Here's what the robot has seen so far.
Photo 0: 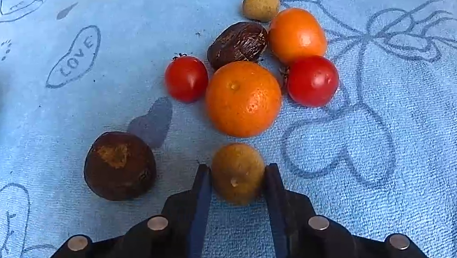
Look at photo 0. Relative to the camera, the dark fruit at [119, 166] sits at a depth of 123 mm.
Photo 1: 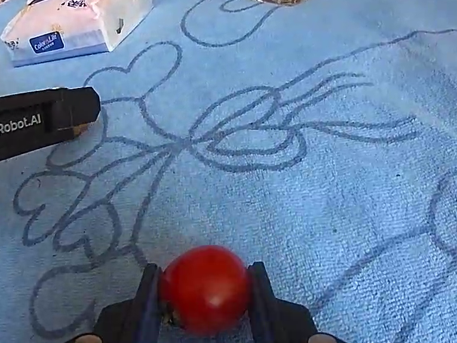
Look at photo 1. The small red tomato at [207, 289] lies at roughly 104 mm from the camera.
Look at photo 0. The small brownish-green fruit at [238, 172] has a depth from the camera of 113 mm.
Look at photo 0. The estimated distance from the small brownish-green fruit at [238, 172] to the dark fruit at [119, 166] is 60 mm.
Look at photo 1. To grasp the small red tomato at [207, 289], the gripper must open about 27 mm.
